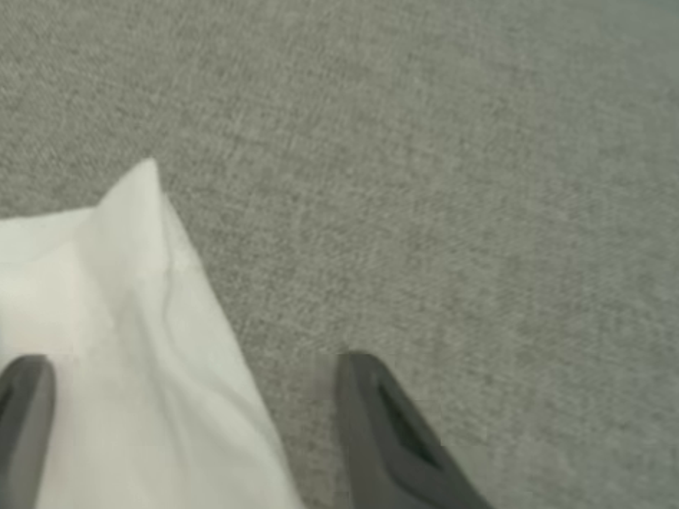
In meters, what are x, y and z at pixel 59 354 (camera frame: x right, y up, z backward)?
(-0.039, -0.014, -0.095)

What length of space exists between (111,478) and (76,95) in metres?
0.065

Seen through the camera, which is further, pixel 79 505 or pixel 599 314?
pixel 599 314

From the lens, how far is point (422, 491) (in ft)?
0.269

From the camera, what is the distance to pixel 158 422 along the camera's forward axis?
9.3 cm

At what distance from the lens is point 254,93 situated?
0.417 ft

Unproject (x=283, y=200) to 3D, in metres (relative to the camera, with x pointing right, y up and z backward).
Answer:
(-0.009, 0.009, -0.116)

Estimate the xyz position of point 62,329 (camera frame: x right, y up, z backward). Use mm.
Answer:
(-40, -11, -97)

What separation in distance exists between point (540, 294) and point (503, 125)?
36 millimetres

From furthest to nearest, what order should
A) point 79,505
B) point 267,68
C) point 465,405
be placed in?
1. point 267,68
2. point 465,405
3. point 79,505

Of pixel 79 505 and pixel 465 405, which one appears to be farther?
pixel 465 405

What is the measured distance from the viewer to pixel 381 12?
0.151 m

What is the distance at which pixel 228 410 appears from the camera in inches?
3.69

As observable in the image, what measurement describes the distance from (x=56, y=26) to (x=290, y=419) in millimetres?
81

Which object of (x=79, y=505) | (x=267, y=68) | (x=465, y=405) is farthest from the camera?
(x=267, y=68)

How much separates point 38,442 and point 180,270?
0.107 ft

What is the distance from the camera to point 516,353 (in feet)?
0.377

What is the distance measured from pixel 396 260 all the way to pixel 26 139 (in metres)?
0.062

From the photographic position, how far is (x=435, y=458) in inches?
3.43

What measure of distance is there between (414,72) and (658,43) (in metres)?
0.059

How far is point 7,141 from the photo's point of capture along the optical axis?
0.107 meters

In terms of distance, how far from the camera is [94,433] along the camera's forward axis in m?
0.090

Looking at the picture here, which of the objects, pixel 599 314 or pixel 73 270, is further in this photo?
pixel 599 314
